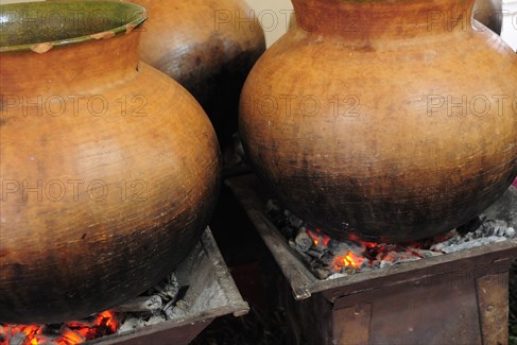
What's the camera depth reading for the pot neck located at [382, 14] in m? 1.64
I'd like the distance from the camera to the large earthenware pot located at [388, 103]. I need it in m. 1.62
